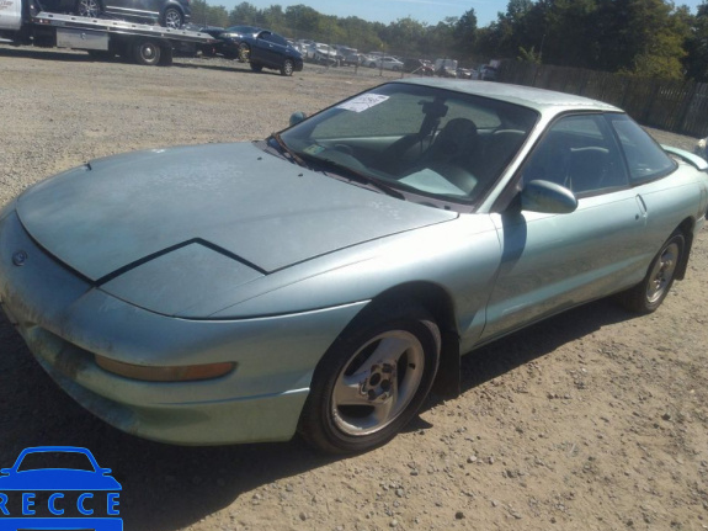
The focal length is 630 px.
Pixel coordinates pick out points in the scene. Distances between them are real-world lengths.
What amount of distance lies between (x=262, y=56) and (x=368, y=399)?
21654 millimetres

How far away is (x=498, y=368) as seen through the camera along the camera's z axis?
3704mm

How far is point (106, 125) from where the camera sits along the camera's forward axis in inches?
349

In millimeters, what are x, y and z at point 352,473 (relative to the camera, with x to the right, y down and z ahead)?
(-5, 866, 2644)

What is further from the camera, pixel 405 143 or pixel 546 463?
pixel 405 143

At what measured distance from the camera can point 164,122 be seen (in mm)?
9650

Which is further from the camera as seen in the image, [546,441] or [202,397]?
[546,441]

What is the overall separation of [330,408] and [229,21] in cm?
5934

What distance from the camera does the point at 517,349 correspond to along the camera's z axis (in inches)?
157

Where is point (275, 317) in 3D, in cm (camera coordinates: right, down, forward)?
(-27, 18, 219)

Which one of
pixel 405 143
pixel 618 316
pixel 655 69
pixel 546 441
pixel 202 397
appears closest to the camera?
pixel 202 397

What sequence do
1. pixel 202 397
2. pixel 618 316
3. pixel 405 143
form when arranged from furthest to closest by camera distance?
pixel 618 316 > pixel 405 143 > pixel 202 397

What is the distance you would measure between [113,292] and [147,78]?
14.7 metres

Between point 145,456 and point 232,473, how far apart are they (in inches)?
13.8

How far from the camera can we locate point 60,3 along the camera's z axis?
16.9 meters

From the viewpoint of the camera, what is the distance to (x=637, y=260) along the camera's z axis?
13.7ft

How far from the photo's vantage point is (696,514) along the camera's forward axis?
274cm

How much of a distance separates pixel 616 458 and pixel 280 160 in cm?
228

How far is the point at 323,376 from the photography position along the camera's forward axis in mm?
2398

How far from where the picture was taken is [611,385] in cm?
371

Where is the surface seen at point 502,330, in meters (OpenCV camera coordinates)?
(0.77, 0.34, 3.27)

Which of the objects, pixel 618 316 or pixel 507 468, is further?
pixel 618 316

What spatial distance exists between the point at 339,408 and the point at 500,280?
3.27 ft
